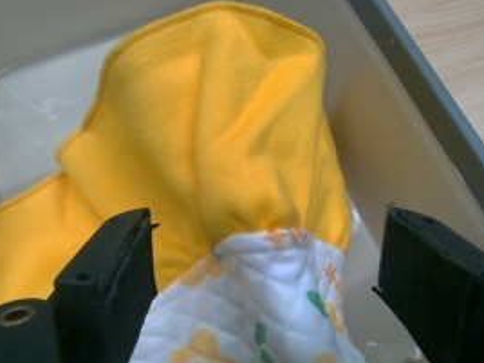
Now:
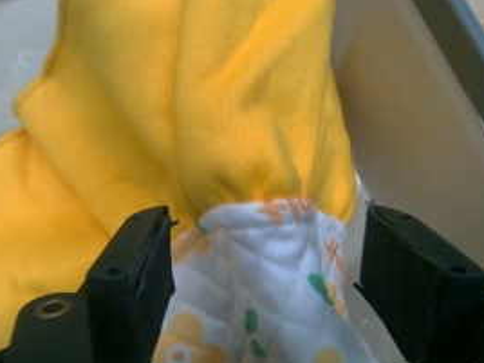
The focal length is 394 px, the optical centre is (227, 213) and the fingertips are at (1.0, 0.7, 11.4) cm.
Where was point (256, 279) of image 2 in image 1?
[263, 295]
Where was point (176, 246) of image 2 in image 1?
[194, 270]
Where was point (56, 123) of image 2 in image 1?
[92, 168]
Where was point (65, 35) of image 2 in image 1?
[103, 97]
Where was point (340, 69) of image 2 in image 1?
[334, 118]
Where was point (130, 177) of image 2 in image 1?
[156, 213]
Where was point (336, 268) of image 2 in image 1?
[335, 289]
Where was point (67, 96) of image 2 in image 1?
[102, 145]
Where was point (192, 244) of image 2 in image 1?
[208, 269]
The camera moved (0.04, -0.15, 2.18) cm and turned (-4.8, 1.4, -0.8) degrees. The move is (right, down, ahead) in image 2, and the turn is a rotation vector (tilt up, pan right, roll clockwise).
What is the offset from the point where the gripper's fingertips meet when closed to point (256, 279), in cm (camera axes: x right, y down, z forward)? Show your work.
In image 1: (263, 295)
Lens distortion: small, but the shift is too small to rely on once the turn is undone
Depth by eye ≈ 9.9 cm
Right of the camera = (x − centre x) × depth / focal length = (256 − 227) × 9.9 / 394 = 0.7 cm
Down from the camera = (y − centre y) × depth / focal length = (279 − 213) × 9.9 / 394 = 1.7 cm
Offset = (right, down, depth) − fingertips = (0.7, 1.7, 9.9) − (1.0, 0.7, 11.4) = (-0.3, 1.0, -1.5) cm
Between the fingers? yes
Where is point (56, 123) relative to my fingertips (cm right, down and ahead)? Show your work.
In image 1: (92, 168)
Lens distortion: small
Corrected for the turn = (92, 168) rotated by (4.8, -1.4, 0.8) degrees = (80, 132)
Shift in x = 80 − 56 = 24 px
Pixels from centre = 80 − 227 = -147 px
Depth = (focal length × move right − pixels from centre × move ahead) / shift = (394 × 0.04 − (-147) × 2.18) / 24 = (15.76 − (-320.46)) / 24 = 336.22 / 24 = 14.0 cm
Right of the camera = (x − centre x) × depth / focal length = (56 − 227) × 14.0 / 394 = -6.1 cm
Down from the camera = (y − centre y) × depth / focal length = (123 − 213) × 14.0 / 394 = -3.2 cm
Offset = (right, down, depth) − fingertips = (-6.1, -3.2, 14.0) − (1.0, 0.7, 11.4) = (-7.1, -3.9, 2.6) cm
Between the fingers? no
